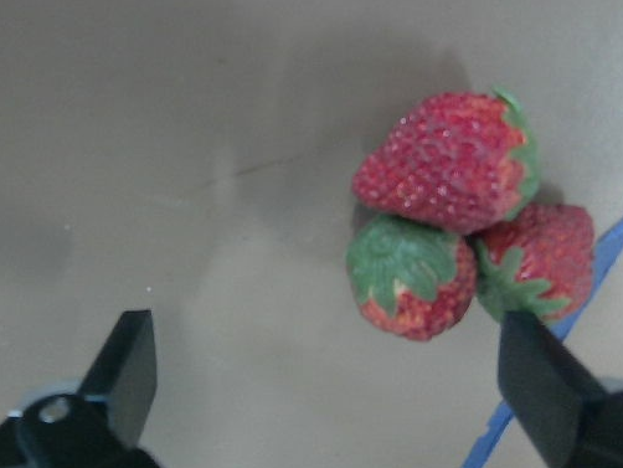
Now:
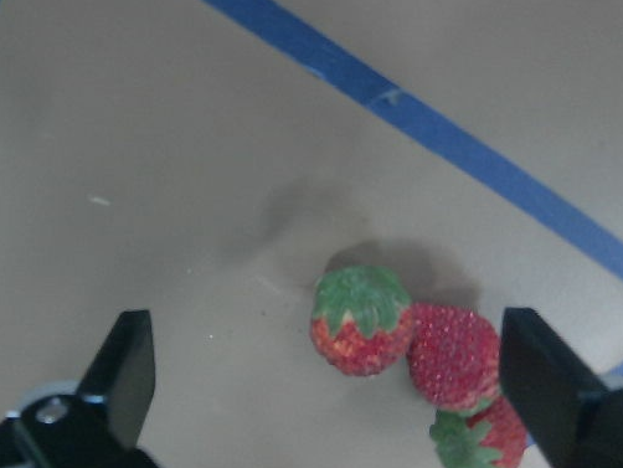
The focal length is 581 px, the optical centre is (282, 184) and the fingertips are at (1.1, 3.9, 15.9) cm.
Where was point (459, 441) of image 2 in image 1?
[493, 284]
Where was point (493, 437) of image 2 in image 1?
[531, 266]
